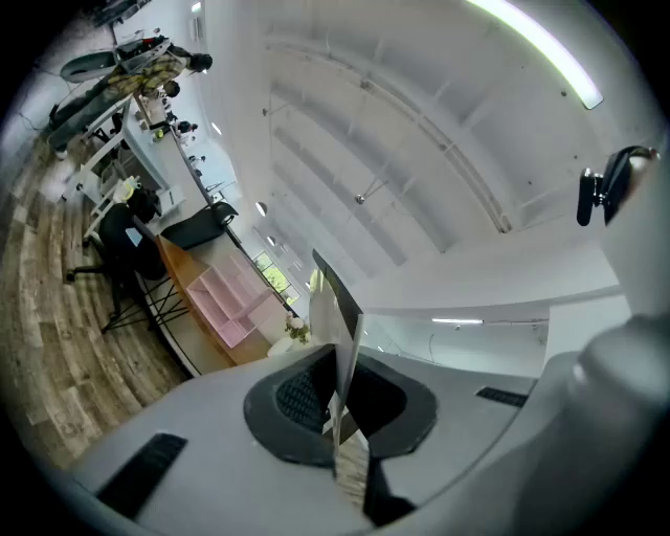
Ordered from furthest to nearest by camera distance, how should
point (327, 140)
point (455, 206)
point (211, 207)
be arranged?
1. point (327, 140)
2. point (455, 206)
3. point (211, 207)

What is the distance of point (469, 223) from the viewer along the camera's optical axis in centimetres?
199.7

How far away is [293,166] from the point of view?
4324 mm

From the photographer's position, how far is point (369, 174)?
9.520 feet

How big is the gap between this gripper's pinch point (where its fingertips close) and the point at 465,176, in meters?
2.46

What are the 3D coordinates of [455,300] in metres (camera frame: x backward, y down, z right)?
(-1.501, 0.377, 1.345)

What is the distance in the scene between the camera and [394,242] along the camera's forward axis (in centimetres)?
363.4

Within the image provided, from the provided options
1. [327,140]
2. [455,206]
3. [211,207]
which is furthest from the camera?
[327,140]

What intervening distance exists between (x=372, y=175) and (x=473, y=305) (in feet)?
9.28

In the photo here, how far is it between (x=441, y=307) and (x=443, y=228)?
1579 mm

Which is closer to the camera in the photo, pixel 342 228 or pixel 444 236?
pixel 444 236

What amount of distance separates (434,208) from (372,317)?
9.940ft

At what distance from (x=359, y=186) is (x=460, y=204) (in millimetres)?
2115

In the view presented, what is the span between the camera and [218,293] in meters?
0.57

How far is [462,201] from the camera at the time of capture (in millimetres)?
1876

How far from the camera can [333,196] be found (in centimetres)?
406.0

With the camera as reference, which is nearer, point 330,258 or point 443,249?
point 443,249

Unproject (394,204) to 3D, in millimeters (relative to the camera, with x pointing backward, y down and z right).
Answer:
(-2886, -1239, 1149)

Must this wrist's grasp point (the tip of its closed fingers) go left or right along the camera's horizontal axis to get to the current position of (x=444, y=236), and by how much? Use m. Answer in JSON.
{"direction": "right", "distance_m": 1.989}

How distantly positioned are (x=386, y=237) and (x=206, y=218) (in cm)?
354.2

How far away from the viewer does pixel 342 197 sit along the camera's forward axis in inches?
152.60

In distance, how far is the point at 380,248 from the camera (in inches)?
158.87

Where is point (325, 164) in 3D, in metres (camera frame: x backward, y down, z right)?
(-3.592, -2.609, -0.272)

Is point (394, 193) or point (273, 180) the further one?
point (273, 180)

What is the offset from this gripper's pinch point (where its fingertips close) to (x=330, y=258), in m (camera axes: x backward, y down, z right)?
(-5.865, -0.411, -0.216)

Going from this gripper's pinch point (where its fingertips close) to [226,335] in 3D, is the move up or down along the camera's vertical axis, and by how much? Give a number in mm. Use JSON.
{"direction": "down", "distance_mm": 225}

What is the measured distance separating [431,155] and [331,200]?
9.485ft
